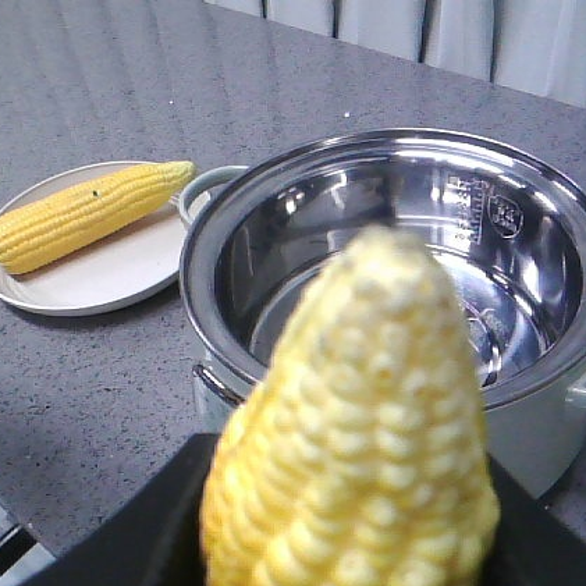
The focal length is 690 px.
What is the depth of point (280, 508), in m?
0.081
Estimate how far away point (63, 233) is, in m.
0.580
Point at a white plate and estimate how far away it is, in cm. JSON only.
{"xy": [130, 265], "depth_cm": 58.7}
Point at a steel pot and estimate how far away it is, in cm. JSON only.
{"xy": [528, 251], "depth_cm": 42.3}
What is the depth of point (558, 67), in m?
0.719
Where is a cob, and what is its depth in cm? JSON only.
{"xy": [350, 515], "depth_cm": 7.8}
